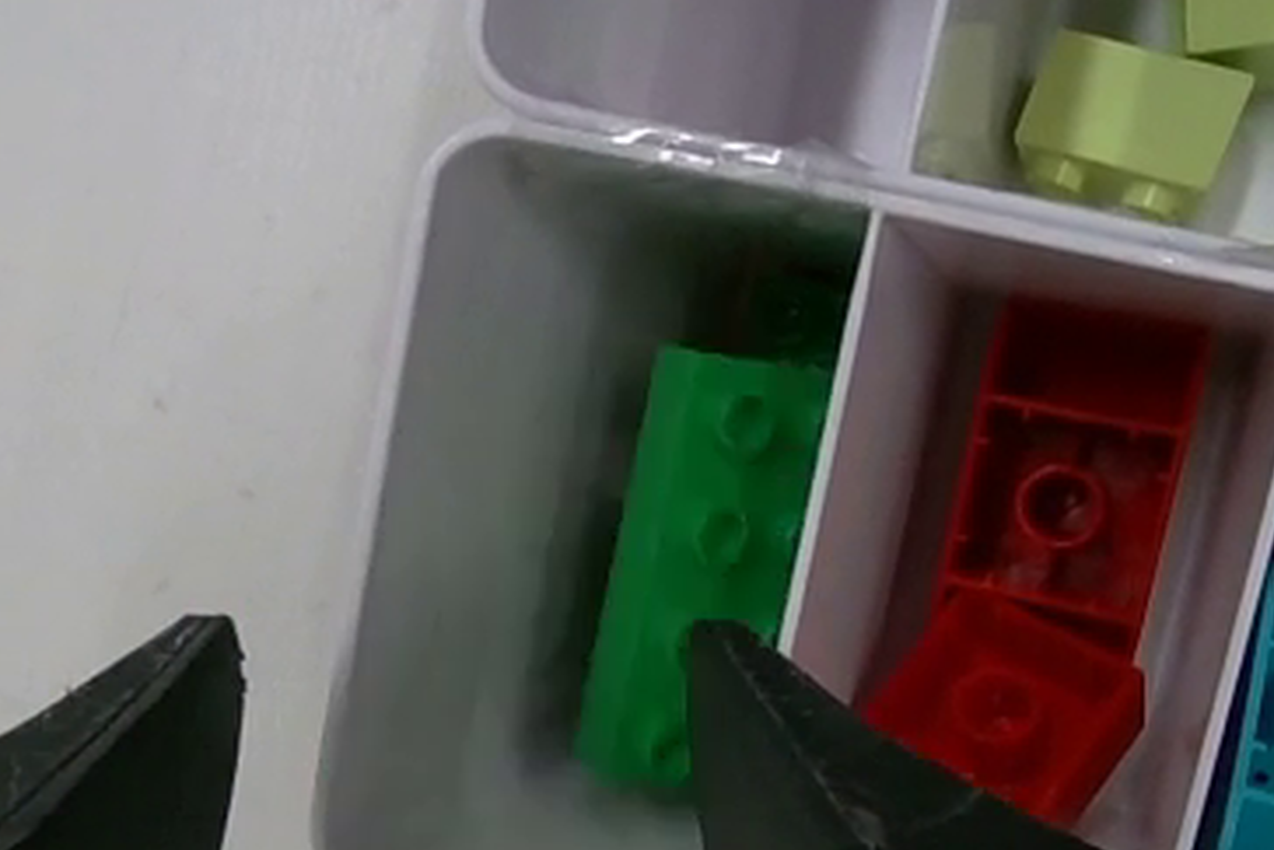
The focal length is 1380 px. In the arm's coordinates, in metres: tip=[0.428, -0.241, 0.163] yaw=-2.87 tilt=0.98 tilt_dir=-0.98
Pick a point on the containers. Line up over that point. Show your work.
Containers: pixel (425, 690)
Where the gripper would land: (625, 615)
Error right in the picture: about -0.019 m
Error up in the picture: about -0.009 m
Picture right, in the arm's axes = (cos(yaw), sin(yaw)) = (cos(-2.87), sin(-2.87)) = (-0.963, -0.268)
Picture up, in the arm's axes = (-sin(yaw), cos(yaw)) = (0.268, -0.963)
Move = error right * picture right + error up * picture up = -0.019 * (-0.963, -0.268) + (-0.009) * (0.268, -0.963) = (0.016, 0.014) m
New position = tip + move = (0.428, -0.241) + (0.016, 0.014) = (0.444, -0.227) m
Distance to move = sqrt(0.016^2 + 0.014^2) = 0.021 m
Already lined up (within 0.02 m)? 0.021 >= 0.02, so no
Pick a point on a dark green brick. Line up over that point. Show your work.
Dark green brick: pixel (708, 561)
Where the gripper would land: (625, 615)
Error right in the picture: about 0.012 m
Error up in the picture: about 0.007 m
Picture right, in the arm's axes = (cos(yaw), sin(yaw)) = (cos(-2.87), sin(-2.87)) = (-0.963, -0.268)
Picture up, in the arm's axes = (-sin(yaw), cos(yaw)) = (0.268, -0.963)
Move = error right * picture right + error up * picture up = 0.012 * (-0.963, -0.268) + 0.007 * (0.268, -0.963) = (-0.010, -0.010) m
New position = tip + move = (0.428, -0.241) + (-0.010, -0.010) = (0.418, -0.251) m
Distance to move = sqrt((-0.010)^2 + (-0.010)^2) = 0.014 m
Already lined up (within 0.02 m)? 0.014 < 0.02, so yes
